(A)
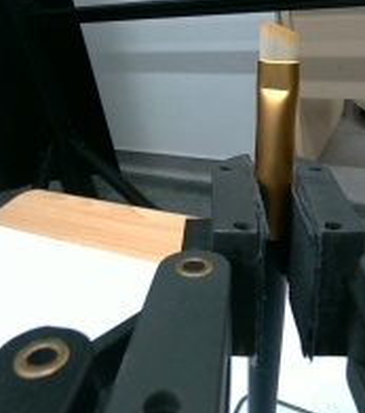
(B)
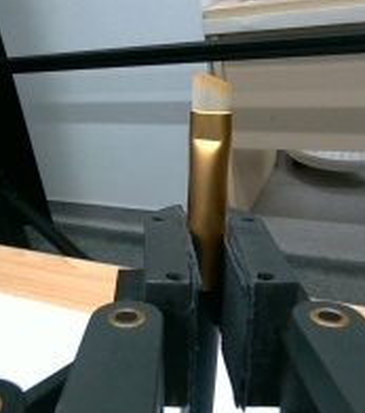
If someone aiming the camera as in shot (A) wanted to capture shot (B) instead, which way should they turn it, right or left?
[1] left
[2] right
[2]
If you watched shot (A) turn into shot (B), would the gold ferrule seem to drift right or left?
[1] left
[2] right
[1]
